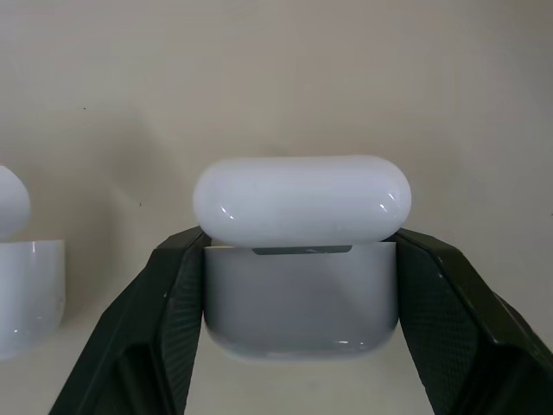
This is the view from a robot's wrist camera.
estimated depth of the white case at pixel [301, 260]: 0.08 m
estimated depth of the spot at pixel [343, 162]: 0.08 m
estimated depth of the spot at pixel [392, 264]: 0.09 m
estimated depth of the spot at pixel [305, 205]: 0.07 m
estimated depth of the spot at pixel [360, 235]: 0.07 m
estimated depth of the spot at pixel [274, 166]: 0.07 m
